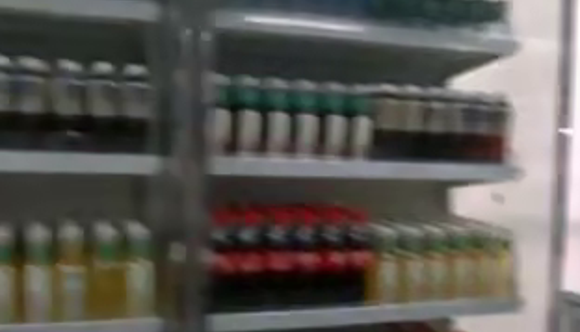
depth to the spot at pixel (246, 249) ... 142.5 cm
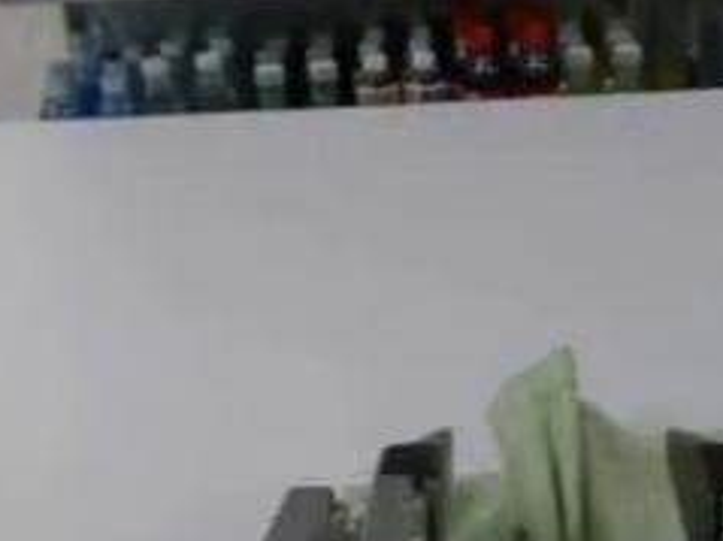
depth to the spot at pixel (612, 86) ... 140.1 cm
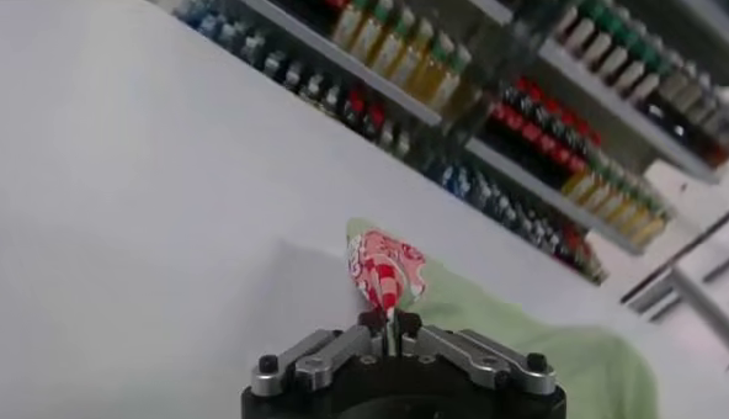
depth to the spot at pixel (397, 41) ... 123.7 cm
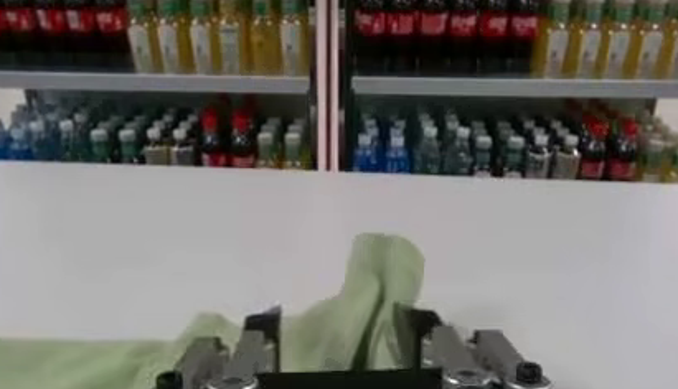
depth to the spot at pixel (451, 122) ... 142.4 cm
